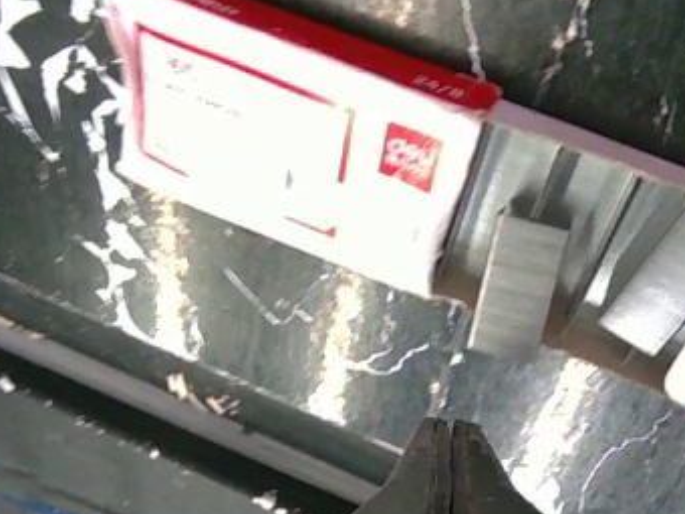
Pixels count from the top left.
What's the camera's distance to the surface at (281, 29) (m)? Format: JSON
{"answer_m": 0.134}
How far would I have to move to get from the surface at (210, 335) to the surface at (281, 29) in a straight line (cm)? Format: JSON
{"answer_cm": 8.7}
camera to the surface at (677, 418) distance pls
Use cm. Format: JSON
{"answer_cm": 14.9}
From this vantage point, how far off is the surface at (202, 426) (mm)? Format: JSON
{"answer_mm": 246}
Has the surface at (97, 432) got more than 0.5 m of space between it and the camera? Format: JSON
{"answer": false}
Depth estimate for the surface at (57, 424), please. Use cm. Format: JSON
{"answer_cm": 24.8}
